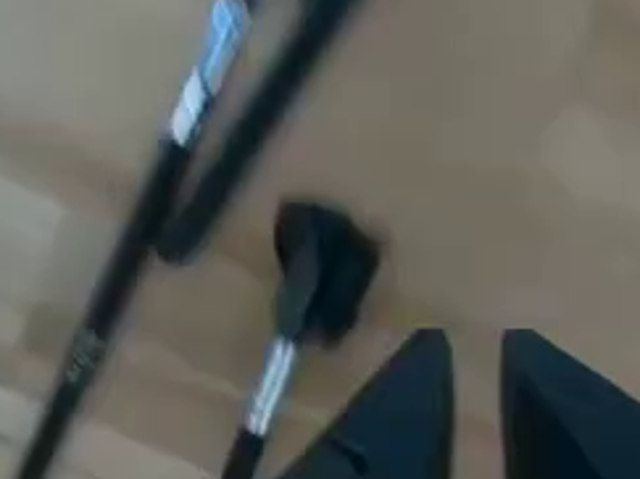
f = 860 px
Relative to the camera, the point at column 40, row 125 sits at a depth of 185 mm.
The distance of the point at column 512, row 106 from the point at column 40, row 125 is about 98 mm.
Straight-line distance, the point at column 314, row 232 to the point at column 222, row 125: 29 mm.
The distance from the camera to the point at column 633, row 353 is 175 mm.
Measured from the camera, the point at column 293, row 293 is 181 mm away.
